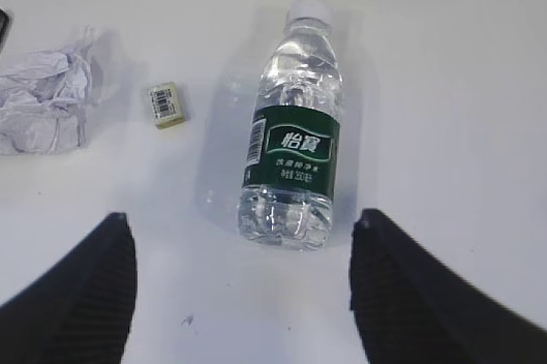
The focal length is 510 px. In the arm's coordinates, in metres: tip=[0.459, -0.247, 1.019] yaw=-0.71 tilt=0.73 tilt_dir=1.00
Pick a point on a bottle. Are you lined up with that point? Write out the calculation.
Bottle: at (284, 210)
Spot straight below the gripper: (273, 257)
Error right in the picture ≈ 0.009 m
Error up in the picture ≈ 0.025 m
Picture right, in the arm's axes = (cos(yaw), sin(yaw)) = (cos(-0.71), sin(-0.71)) = (0.758, -0.652)
Picture up, in the arm's axes = (-sin(yaw), cos(yaw)) = (0.652, 0.758)
Move = error right × picture right + error up × picture up = 0.009 × (0.758, -0.652) + 0.025 × (0.652, 0.758) = (0.023, 0.013) m
Target = tip + move = (0.459, -0.247) + (0.023, 0.013) = (0.482, -0.234) m
Distance to move = √(0.023² + 0.013²) = 0.026 m
Lined up (within 0.02 m)? 0.026 ≥ 0.02, so no
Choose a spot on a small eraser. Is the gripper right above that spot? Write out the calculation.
Small eraser: at (164, 96)
Spot straight below the gripper: (273, 257)
Error right in the picture ≈ -0.080 m
Error up in the picture ≈ 0.120 m
Picture right, in the arm's axes = (cos(yaw), sin(yaw)) = (cos(-0.71), sin(-0.71)) = (0.758, -0.652)
Picture up, in the arm's axes = (-sin(yaw), cos(yaw)) = (0.652, 0.758)
Move = error right × picture right + error up × picture up = -0.080 × (0.758, -0.652) + 0.120 × (0.652, 0.758) = (0.018, 0.143) m
Target = tip + move = (0.459, -0.247) + (0.018, 0.143) = (0.477, -0.104) m
Distance to move = √(0.018² + 0.143²) = 0.144 m
Lined up (within 0.02 m)? 0.144 ≥ 0.02, so no
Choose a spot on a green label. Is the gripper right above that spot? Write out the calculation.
Green label: at (294, 144)
Spot straight below the gripper: (273, 257)
Error right in the picture ≈ 0.016 m
Error up in the picture ≈ 0.065 m
Picture right, in the arm's axes = (cos(yaw), sin(yaw)) = (cos(-0.71), sin(-0.71)) = (0.758, -0.652)
Picture up, in the arm's axes = (-sin(yaw), cos(yaw)) = (0.652, 0.758)
Move = error right × picture right + error up × picture up = 0.016 × (0.758, -0.652) + 0.065 × (0.652, 0.758) = (0.055, 0.039) m
Target = tip + move = (0.459, -0.247) + (0.055, 0.039) = (0.514, -0.208) m
Distance to move = √(0.055² + 0.039²) = 0.067 m
Lined up (within 0.02 m)? 0.067 ≥ 0.02, so no
